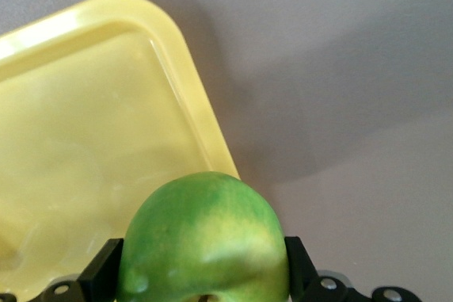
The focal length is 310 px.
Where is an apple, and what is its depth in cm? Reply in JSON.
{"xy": [203, 254], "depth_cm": 11.8}
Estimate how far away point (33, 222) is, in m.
0.280
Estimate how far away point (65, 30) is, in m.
0.170
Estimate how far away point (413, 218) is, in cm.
28.0
